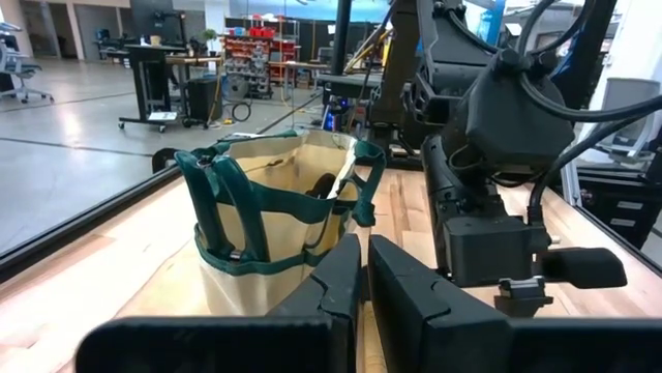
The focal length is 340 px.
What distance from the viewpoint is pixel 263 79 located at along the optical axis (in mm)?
4233

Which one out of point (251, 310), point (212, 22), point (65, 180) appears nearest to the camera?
point (251, 310)

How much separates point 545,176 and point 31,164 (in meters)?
3.43

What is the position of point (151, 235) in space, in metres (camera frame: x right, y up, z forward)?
(-0.239, -0.060, 0.436)

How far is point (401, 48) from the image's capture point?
1.770 feet

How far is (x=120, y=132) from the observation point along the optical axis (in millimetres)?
3473

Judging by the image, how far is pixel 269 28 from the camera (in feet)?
13.11

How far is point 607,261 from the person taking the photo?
0.790 feet

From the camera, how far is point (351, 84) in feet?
3.88

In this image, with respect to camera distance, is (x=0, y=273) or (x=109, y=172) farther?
(x=109, y=172)

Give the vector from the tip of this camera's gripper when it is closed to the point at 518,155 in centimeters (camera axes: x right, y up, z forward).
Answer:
(10.5, 4.0, 9.8)

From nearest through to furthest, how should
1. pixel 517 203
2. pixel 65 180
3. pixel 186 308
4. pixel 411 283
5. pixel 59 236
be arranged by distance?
1. pixel 411 283
2. pixel 186 308
3. pixel 59 236
4. pixel 517 203
5. pixel 65 180

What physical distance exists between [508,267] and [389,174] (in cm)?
50.7

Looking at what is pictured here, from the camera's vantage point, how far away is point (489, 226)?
228 millimetres

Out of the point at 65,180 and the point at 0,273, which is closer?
the point at 0,273

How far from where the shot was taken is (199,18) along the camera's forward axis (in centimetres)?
398.2

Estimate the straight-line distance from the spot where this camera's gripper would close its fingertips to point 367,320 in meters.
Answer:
0.24

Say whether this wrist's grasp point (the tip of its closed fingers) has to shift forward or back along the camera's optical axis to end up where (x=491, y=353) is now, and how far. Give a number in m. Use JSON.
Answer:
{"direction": "back", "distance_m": 0.070}

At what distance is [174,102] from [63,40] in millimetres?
2375

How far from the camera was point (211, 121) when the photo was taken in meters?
3.84

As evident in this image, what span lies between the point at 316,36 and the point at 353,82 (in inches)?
126.26

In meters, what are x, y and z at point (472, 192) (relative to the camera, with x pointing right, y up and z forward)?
(0.106, -0.002, 0.257)

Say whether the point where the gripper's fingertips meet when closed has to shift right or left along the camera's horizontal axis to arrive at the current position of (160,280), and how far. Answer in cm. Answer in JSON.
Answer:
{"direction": "left", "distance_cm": 19.7}

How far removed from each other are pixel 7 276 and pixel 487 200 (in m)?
0.47

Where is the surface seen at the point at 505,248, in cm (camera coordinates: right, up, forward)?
(11.3, -3.8, 22.0)

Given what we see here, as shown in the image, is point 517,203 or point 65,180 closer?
point 517,203

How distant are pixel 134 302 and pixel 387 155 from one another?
58.0 cm
